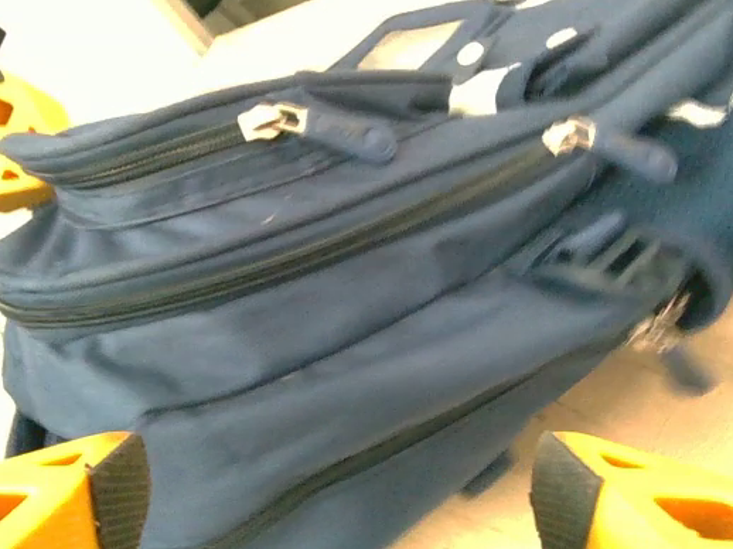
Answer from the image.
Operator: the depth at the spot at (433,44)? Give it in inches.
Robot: 19.3
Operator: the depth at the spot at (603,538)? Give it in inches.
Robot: 2.9
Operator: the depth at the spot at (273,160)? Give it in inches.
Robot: 7.1
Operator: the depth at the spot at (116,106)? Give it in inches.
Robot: 31.9
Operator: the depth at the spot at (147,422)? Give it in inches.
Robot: 6.2
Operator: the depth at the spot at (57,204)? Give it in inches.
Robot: 7.6
